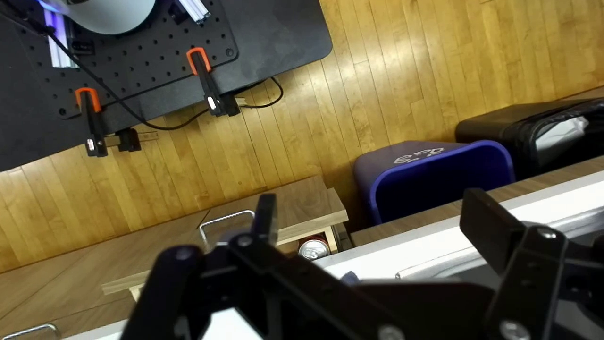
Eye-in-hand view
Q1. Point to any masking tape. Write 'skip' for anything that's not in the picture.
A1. skip

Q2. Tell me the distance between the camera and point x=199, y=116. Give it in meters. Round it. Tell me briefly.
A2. The depth at point x=199, y=116 is 1.3 meters.

